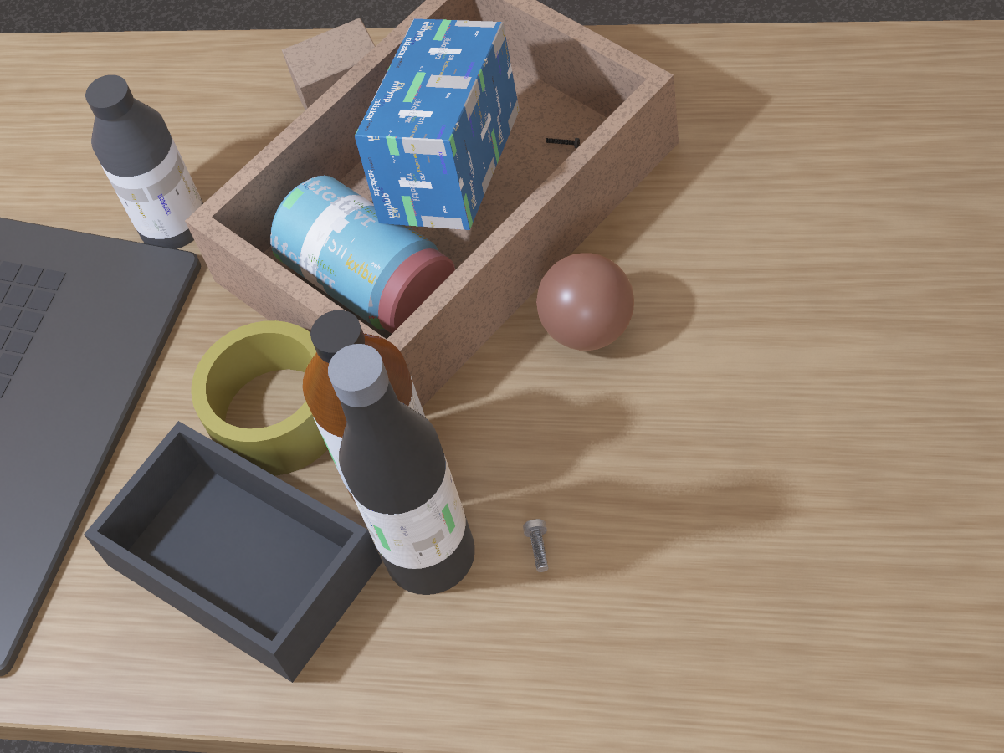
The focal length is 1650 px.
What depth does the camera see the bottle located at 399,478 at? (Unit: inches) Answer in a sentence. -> I'd say 37.2 inches.
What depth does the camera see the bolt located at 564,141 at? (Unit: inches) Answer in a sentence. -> I'd say 48.9 inches.
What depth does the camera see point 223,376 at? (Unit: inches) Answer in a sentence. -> I'd say 45.2 inches.
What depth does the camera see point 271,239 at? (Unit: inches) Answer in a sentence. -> I'd say 46.2 inches.
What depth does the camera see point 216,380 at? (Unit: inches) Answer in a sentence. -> I'd say 44.9 inches.
